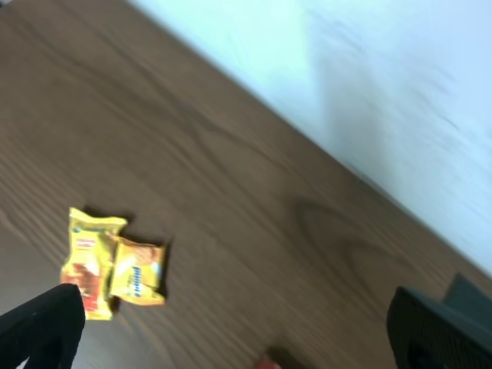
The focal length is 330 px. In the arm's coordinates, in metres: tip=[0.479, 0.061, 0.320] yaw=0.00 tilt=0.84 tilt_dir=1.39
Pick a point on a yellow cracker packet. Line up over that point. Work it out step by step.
Yellow cracker packet: pixel (140, 256)
Where the gripper would land: (177, 308)
Error right in the picture: about -0.046 m
Error up in the picture: about 0.056 m
Picture right, in the arm's axes = (cos(yaw), sin(yaw)) = (cos(0.00), sin(0.00)) = (1.000, 0.000)
Picture up, in the arm's axes = (-sin(yaw), cos(yaw)) = (0.000, 1.000)
Move = error right * picture right + error up * picture up = -0.046 * (1.000, 0.000) + 0.056 * (0.000, 1.000) = (-0.046, 0.056) m
Goal = tip + move = (0.479, 0.061) + (-0.046, 0.056) = (0.433, 0.117) m
Distance to move = sqrt((-0.046)^2 + 0.056^2) = 0.072 m
Lined up before moving (within 0.02 m)? 0.072 >= 0.02, so no
